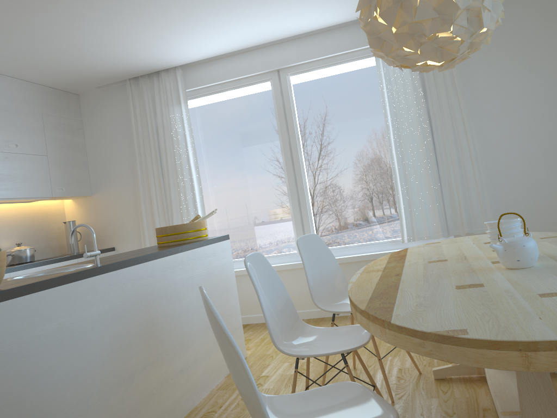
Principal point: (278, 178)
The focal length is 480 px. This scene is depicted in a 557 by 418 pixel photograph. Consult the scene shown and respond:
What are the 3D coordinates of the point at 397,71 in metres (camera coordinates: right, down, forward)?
(1.08, -0.97, 4.35)

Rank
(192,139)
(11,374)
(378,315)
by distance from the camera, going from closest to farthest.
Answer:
(378,315)
(11,374)
(192,139)

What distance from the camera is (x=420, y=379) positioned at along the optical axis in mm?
2761

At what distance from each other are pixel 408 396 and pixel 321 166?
252 cm

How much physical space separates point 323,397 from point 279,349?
47cm

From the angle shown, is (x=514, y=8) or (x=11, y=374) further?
(x=514, y=8)

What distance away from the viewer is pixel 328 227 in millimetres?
4688

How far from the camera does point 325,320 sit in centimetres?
445

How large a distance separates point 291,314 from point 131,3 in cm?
248

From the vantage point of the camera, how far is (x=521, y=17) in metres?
4.14

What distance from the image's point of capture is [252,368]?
11.2ft

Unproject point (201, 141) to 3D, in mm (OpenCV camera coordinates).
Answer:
(-815, -395, 5096)

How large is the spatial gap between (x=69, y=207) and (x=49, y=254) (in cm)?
57

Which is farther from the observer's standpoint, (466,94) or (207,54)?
(207,54)

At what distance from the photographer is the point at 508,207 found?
4.15m

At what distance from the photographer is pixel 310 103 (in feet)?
15.6

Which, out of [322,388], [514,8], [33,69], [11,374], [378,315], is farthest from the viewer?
[33,69]

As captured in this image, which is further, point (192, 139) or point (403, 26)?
point (192, 139)

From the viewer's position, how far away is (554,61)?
13.3ft

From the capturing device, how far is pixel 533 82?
4105 mm

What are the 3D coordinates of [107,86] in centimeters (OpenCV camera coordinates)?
(-188, -101, 532)

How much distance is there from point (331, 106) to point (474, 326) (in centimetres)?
367

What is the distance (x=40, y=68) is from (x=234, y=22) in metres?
1.88
